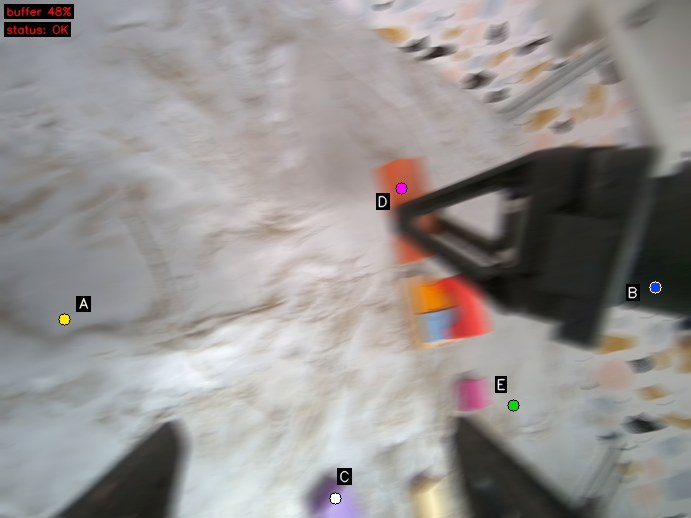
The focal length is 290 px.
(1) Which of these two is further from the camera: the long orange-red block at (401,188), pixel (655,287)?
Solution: The long orange-red block at (401,188)
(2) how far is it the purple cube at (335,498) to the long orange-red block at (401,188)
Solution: About 213 mm
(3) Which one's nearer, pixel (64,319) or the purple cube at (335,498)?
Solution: Pixel (64,319)
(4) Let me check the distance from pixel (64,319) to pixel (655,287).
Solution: About 278 mm
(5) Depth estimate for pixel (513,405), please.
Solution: About 434 mm
